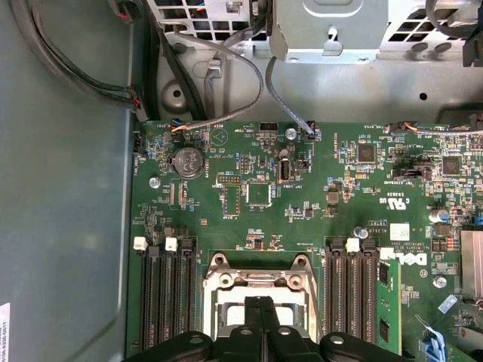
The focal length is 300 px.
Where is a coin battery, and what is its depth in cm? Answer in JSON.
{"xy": [186, 160], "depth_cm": 20.4}
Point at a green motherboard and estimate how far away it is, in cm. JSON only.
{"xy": [256, 196], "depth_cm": 20.6}
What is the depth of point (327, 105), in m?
0.223
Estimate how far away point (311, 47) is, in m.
0.128
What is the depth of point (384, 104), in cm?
22.1
